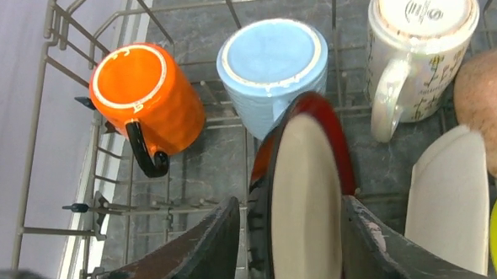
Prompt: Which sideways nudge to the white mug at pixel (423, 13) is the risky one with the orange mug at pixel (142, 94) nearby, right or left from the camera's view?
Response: left

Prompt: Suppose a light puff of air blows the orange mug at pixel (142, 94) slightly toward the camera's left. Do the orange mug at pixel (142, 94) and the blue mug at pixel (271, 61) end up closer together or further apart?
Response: further apart

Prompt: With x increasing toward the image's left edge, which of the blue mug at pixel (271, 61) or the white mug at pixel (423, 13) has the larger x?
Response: the blue mug

